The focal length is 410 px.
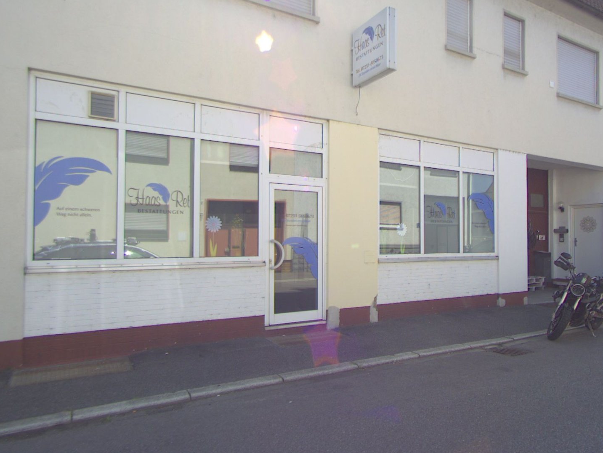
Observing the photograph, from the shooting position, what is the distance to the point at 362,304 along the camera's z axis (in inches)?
278

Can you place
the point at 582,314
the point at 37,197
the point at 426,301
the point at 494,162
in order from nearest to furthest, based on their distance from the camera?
1. the point at 37,197
2. the point at 582,314
3. the point at 426,301
4. the point at 494,162

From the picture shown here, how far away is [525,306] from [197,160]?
24.1 ft

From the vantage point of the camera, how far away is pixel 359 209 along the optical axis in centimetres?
708

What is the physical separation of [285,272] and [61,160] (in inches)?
293

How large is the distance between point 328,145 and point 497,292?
198 inches

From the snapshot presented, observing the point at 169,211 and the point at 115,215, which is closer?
the point at 115,215

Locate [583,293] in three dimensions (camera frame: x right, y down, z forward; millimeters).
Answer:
(4541, 1031, 6497)

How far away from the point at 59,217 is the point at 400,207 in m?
7.60

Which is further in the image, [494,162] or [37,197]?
[494,162]

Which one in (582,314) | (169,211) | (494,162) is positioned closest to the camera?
(169,211)

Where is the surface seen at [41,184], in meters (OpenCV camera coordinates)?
(-3.08, -0.48, 5.02)

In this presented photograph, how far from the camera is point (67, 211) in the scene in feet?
17.0

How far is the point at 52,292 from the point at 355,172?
4.69 m

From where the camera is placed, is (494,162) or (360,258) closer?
(360,258)

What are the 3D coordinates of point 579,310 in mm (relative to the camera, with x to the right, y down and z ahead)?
(4439, 1286, 6453)

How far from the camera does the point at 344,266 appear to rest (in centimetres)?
693

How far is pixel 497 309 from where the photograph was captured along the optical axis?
824 cm

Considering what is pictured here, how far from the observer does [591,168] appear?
1171 centimetres

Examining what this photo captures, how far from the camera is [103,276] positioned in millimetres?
5271

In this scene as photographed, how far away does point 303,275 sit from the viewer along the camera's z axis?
11716mm

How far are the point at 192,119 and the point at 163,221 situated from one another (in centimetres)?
144

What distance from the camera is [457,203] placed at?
8364 millimetres
